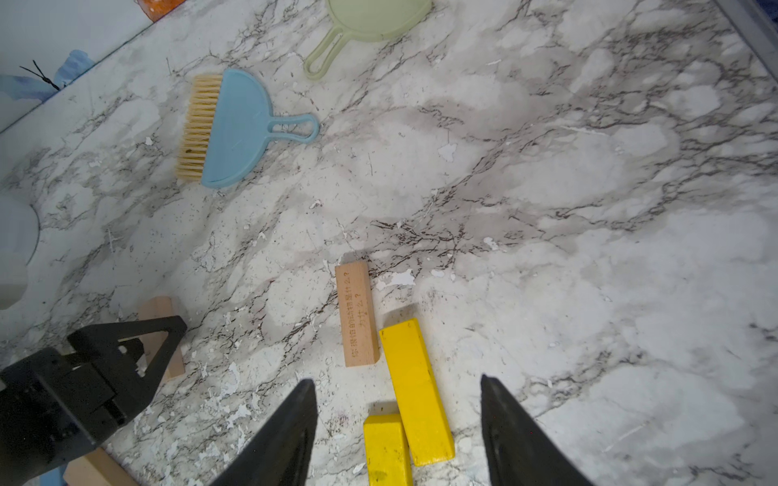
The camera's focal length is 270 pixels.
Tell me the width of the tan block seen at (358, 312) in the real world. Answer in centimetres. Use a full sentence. The tan block seen at (358, 312) is approximately 2.8 cm in width.
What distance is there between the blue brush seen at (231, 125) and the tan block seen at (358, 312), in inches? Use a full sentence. The actual distance between the blue brush seen at (231, 125) and the tan block seen at (358, 312) is close to 8.8 in.
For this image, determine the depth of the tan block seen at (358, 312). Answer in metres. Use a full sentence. The range from the camera to the tan block seen at (358, 312) is 0.218 m.
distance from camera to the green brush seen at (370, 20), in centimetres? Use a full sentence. The green brush seen at (370, 20) appears at a camera distance of 26.2 cm.
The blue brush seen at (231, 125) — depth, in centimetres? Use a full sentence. The blue brush seen at (231, 125) appears at a camera distance of 28.1 cm.
